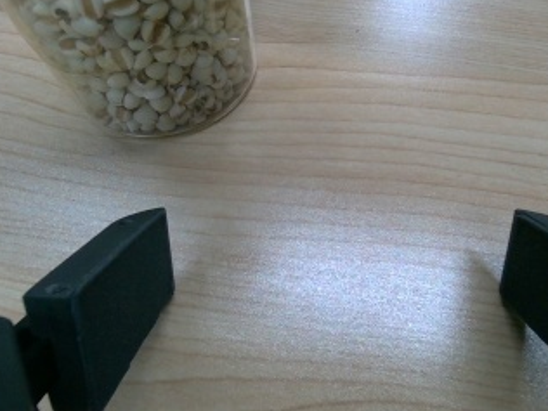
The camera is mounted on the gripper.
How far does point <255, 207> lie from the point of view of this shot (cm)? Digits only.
11.2
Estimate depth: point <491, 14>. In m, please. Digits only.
0.146
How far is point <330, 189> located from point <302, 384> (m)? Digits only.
0.054
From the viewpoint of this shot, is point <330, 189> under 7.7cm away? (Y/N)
N.
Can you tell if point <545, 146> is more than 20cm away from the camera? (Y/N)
N.
